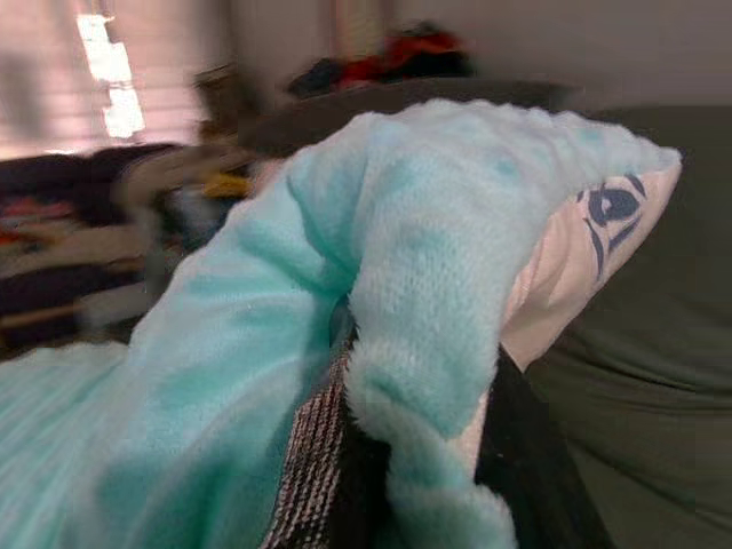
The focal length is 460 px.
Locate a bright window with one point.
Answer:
(108, 73)

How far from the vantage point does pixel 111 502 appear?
0.084 m

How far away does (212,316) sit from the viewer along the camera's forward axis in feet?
0.356

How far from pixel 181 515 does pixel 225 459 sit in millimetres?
11

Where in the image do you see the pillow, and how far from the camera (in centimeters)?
[574,272], 14.3 centimeters

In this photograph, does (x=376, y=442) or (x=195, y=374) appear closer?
(x=376, y=442)

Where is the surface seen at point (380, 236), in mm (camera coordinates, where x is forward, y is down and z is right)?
(73, -6, 2)

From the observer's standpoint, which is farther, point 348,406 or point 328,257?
point 328,257

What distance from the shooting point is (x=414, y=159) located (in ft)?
0.273

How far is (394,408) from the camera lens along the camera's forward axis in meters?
0.060

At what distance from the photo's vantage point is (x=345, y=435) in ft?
0.199

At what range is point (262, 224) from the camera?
11.8 centimetres

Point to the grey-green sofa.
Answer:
(639, 412)

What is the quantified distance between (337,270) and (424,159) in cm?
4.2

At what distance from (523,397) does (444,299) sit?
1.8 cm

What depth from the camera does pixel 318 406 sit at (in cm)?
6.5

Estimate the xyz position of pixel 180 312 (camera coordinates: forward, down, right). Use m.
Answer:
(0.112, 0.010, -0.046)

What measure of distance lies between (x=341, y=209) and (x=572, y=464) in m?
0.072

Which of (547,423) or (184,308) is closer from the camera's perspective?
(547,423)

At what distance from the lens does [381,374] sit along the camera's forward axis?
0.061 metres
